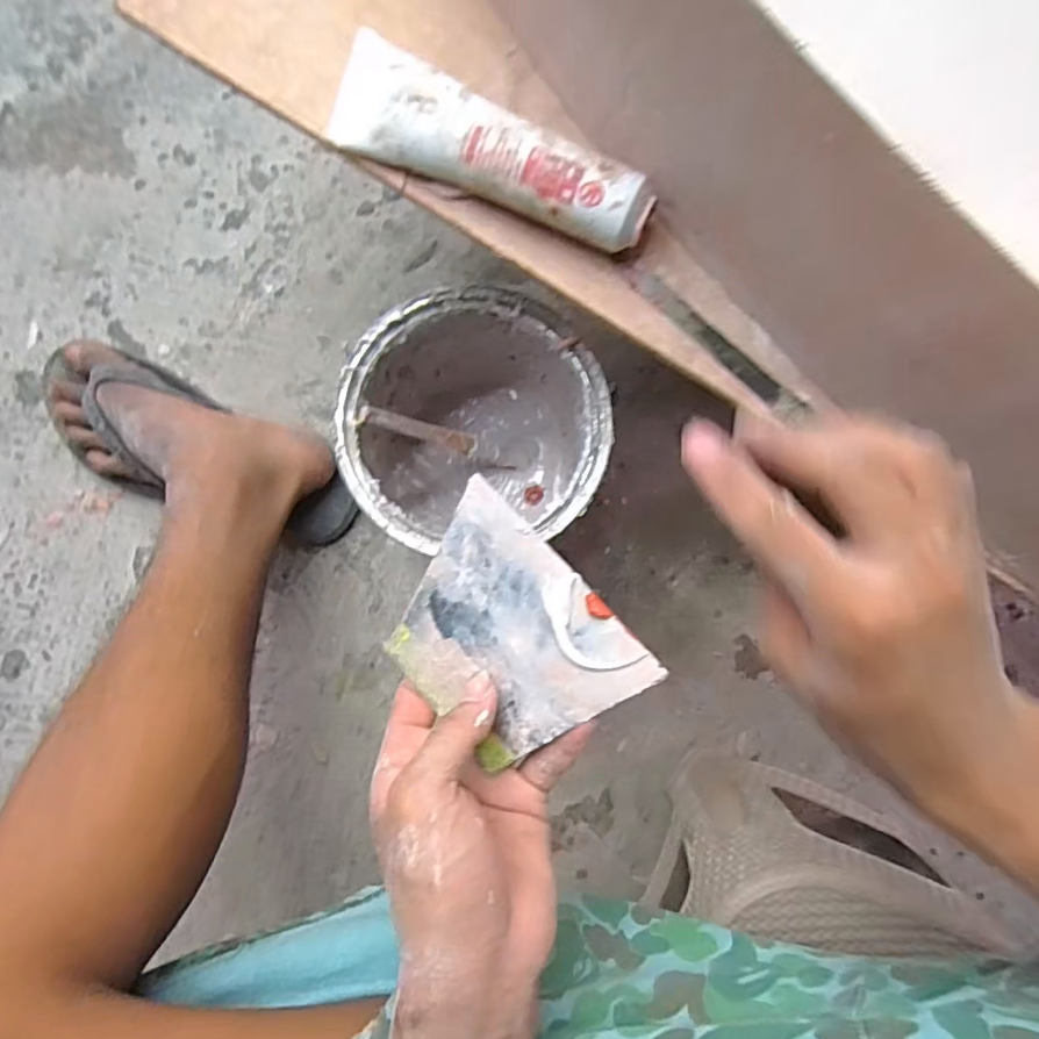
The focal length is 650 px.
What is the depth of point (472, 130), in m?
0.300
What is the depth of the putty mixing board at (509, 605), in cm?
29.4
